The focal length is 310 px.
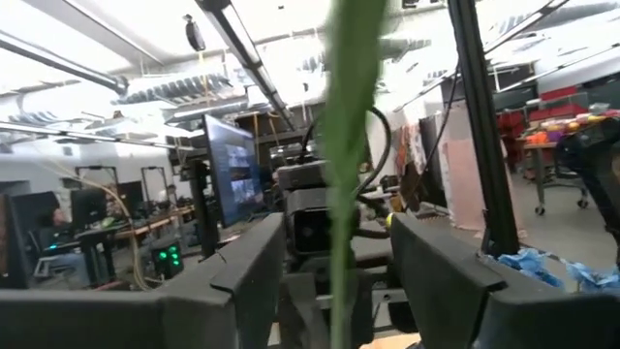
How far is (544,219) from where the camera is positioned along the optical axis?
13.653ft

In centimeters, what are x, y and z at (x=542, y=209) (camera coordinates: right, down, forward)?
(334.6, 46.8, 452.8)

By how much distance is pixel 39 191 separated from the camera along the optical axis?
455.9 centimetres

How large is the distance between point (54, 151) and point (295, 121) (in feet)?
12.202

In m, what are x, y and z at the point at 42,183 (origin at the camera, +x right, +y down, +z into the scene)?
(-3.995, 0.088, 4.588)

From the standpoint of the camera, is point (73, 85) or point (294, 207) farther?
point (73, 85)

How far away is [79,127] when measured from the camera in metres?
4.791

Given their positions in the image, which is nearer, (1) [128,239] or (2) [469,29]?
(2) [469,29]

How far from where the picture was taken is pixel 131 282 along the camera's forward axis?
402.5 centimetres

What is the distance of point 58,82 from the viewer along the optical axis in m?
4.149

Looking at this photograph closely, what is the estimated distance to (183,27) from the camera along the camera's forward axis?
363.0 centimetres

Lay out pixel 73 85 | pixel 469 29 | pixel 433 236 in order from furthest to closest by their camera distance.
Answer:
pixel 73 85 → pixel 469 29 → pixel 433 236

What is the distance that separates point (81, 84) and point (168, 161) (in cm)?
169.8

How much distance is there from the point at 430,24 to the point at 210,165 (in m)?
3.803

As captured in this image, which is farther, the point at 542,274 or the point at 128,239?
the point at 128,239

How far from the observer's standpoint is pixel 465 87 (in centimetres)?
55.9

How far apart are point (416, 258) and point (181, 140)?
5.902 m

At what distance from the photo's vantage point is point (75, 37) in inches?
132.27

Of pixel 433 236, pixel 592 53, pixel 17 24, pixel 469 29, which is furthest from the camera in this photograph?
pixel 592 53

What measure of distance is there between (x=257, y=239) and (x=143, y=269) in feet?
17.233

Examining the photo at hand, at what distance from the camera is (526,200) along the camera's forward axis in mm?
5026

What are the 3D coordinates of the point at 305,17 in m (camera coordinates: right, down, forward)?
(-0.076, -1.794, 3.512)

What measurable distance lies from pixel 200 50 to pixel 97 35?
3.598 feet
